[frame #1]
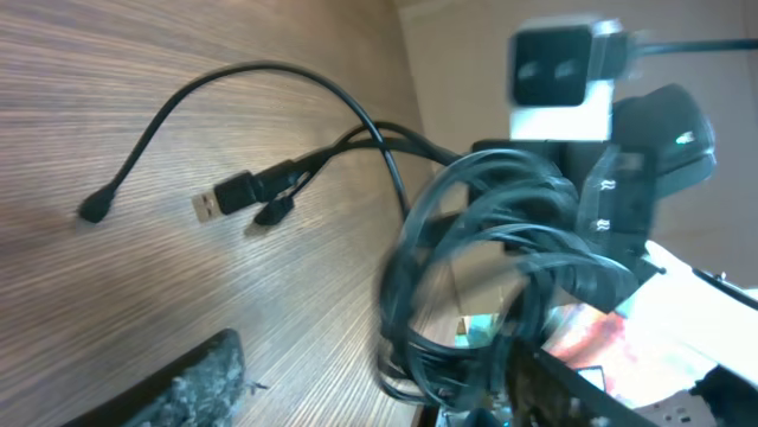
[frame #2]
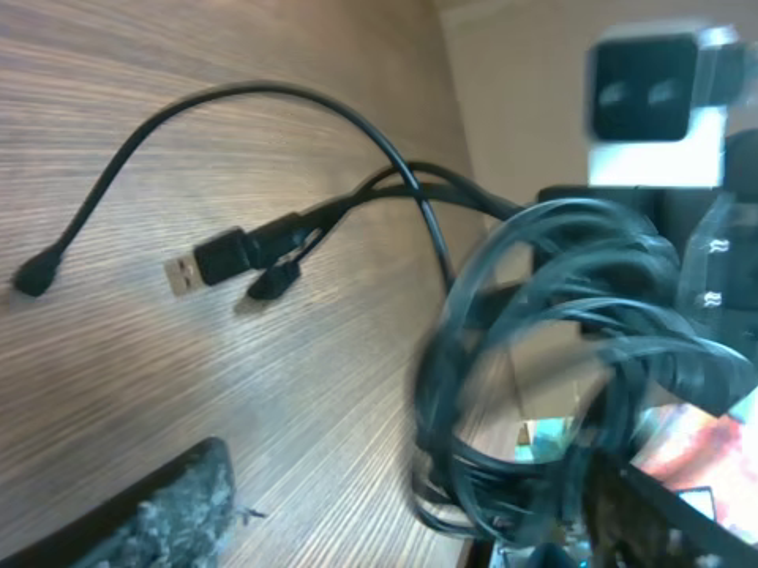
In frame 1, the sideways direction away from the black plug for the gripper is right.
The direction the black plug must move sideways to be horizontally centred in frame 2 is right.
